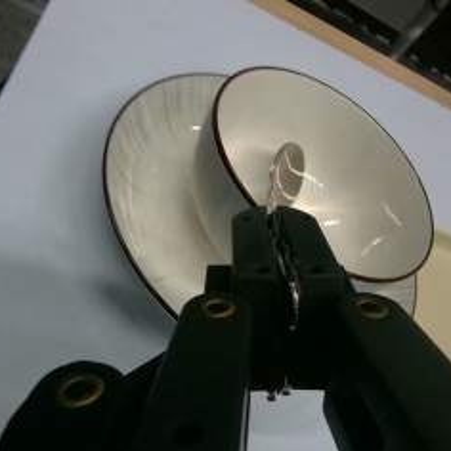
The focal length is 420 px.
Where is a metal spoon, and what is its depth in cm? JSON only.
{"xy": [285, 192], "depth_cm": 20.6}
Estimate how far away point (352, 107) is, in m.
0.215
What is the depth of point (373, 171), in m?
0.217
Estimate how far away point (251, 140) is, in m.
0.206
